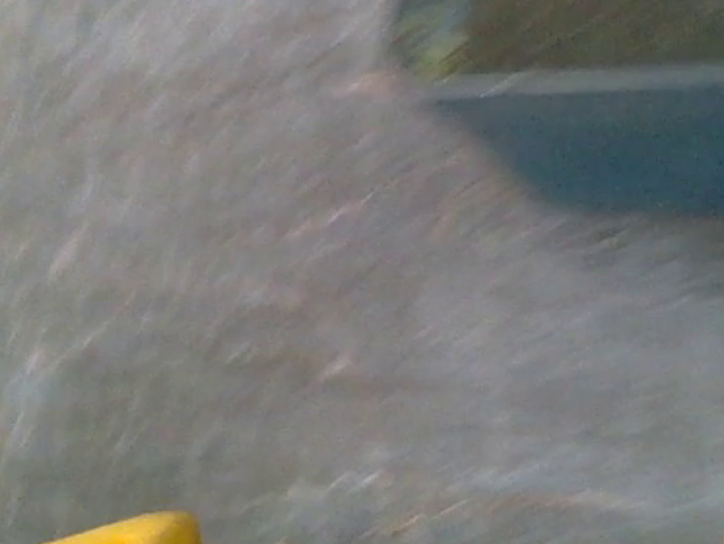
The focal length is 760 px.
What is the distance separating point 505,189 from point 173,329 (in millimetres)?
134

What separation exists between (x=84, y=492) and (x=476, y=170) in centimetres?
18.1

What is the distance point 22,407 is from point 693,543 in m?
0.26

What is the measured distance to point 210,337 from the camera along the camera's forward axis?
0.896 ft

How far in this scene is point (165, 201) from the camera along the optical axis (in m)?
0.31

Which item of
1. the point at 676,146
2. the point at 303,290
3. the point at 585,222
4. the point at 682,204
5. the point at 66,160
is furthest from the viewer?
the point at 66,160

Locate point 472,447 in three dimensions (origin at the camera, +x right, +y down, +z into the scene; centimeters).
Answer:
(3.0, 4.8, 20.4)

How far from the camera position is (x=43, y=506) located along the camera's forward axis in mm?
294

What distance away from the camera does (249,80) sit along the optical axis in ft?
1.00

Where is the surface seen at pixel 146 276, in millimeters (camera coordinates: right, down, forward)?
(-81, 2, 302)

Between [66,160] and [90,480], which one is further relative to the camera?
[66,160]

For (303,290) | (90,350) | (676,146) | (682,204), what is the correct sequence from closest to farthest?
1. (676,146)
2. (682,204)
3. (303,290)
4. (90,350)

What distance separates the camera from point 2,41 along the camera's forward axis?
430 millimetres

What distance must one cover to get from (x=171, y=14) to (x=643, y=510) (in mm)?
288

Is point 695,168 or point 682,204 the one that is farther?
point 682,204

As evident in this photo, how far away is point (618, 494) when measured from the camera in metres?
0.18

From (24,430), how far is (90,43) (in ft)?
0.60

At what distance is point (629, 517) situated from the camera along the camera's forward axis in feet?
0.57

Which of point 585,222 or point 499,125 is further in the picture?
point 585,222

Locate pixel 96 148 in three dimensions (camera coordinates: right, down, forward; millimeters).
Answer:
(-116, -54, 349)

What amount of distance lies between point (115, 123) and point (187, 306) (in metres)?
0.11

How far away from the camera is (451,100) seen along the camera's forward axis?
0.505 ft

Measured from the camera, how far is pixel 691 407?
17.5 centimetres
